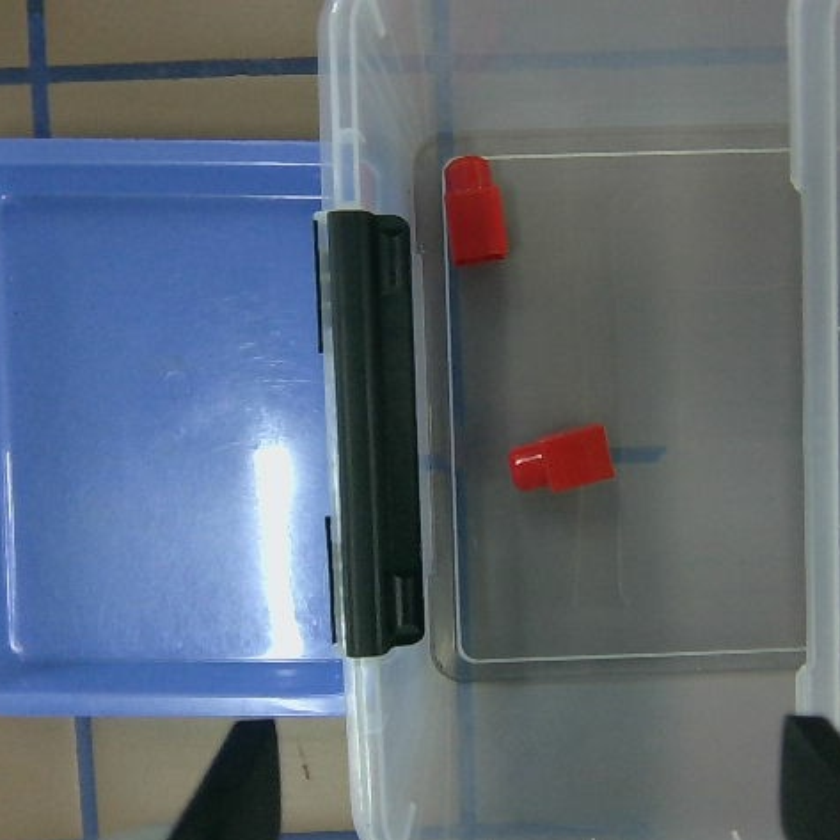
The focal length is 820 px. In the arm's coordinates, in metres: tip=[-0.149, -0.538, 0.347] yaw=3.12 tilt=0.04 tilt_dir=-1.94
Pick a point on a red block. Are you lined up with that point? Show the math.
Red block: at (563, 460)
Spot straight below the gripper: (485, 483)
Offset right in the picture ≈ 0.044 m
Offset up in the picture ≈ 0.018 m
Picture right, in the arm's axes = (cos(yaw), sin(yaw)) = (cos(3.12), sin(3.12)) = (-1.000, 0.022)
Picture up, in the arm's axes = (-sin(yaw), cos(yaw)) = (-0.022, -1.000)
Move = offset right · picture right + offset up · picture up = 0.044 · (-1.000, 0.022) + 0.018 · (-0.022, -1.000) = (-0.044, -0.017) m
New position = tip + move = (-0.149, -0.538) + (-0.044, -0.017) = (-0.193, -0.555) m
Length of the move = √((-0.044)² + (-0.017)²) = 0.047 m
Lined up (within 0.02 m)? 0.047 ≥ 0.02, so no
